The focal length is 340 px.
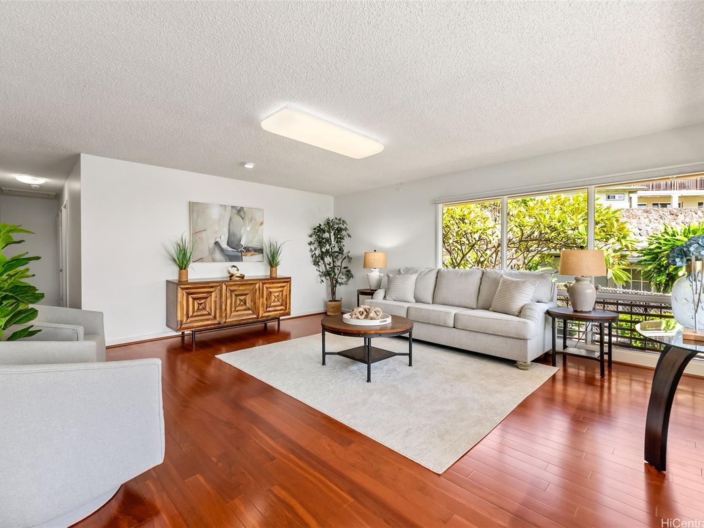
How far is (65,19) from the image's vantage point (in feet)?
5.76

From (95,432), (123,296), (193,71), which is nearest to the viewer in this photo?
(95,432)

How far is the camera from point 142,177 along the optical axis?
4644 millimetres

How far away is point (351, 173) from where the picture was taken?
208 inches

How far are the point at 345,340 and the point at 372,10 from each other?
12.2 feet

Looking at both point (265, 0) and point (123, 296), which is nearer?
point (265, 0)

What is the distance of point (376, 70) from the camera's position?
2.32 metres

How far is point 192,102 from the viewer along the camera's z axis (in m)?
2.75

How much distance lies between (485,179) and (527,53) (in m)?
2.93

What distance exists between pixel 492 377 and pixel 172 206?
4684 mm

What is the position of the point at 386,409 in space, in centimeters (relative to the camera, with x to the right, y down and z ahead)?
(25, 110, 263)

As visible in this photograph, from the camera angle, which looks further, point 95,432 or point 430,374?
point 430,374

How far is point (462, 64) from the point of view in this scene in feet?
7.42

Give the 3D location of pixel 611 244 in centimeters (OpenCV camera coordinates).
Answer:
(298, -23, 410)

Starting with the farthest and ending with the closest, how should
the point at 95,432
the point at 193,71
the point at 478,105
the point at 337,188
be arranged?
the point at 337,188 > the point at 478,105 > the point at 193,71 > the point at 95,432

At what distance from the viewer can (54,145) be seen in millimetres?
3791

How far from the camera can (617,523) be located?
1.55m

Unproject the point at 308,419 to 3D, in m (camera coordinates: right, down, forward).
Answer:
(-0.32, 1.11, 2.45)

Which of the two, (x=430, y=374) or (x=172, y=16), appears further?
(x=430, y=374)

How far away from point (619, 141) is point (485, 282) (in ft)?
6.83

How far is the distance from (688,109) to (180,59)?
4.07 metres

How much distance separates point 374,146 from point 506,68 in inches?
59.8

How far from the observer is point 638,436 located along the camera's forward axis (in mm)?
2300
